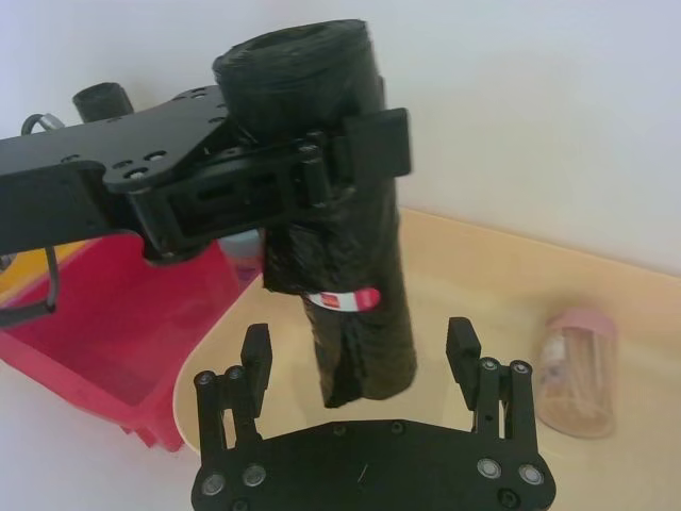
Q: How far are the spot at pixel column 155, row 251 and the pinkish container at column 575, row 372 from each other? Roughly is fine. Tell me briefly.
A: 294 mm
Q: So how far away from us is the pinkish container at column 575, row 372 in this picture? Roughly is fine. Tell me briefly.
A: Roughly 290 mm from the viewpoint.
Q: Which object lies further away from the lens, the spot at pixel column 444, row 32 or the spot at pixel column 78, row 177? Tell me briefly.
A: I think the spot at pixel column 444, row 32.
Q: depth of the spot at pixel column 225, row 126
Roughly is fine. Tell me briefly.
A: 110 mm or so.
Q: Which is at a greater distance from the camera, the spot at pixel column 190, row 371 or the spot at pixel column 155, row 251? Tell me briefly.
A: The spot at pixel column 190, row 371 is the more distant one.
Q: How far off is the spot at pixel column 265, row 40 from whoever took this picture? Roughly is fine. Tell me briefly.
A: It's roughly 109 mm from the lens.
